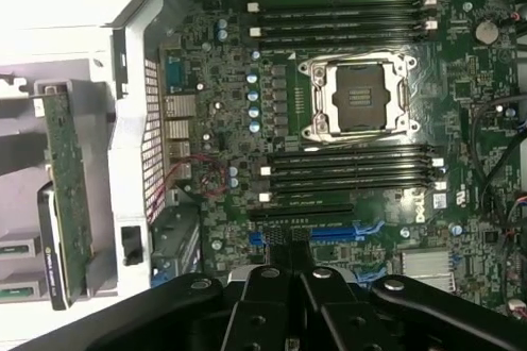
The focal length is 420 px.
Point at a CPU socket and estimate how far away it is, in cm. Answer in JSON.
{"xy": [360, 92], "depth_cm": 35.9}
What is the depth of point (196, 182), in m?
0.359
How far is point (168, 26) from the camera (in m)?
0.276
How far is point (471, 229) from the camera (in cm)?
36.9
